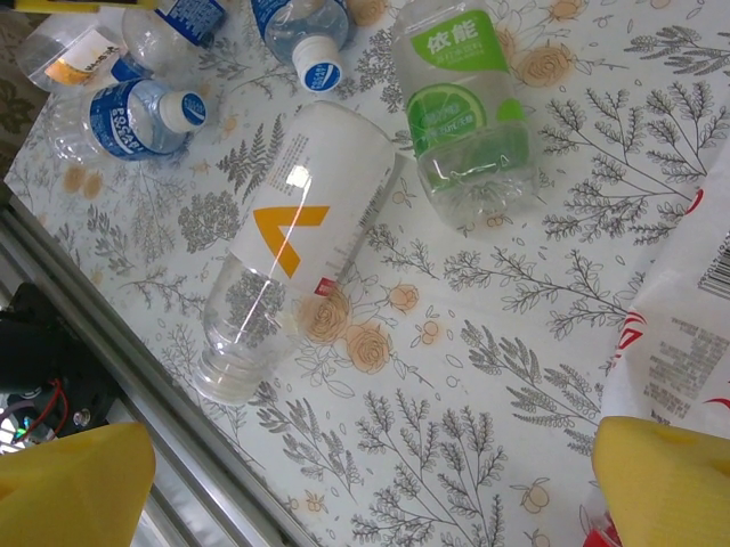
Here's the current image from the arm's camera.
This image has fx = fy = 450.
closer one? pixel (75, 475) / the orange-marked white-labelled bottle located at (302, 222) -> That's pixel (75, 475).
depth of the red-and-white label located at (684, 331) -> Depth: 18.4 cm.
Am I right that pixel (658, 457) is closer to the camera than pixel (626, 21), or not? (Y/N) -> Y
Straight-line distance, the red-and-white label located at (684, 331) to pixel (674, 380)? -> Close to 2.1 cm.
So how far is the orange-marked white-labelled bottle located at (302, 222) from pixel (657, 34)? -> 21.7 cm
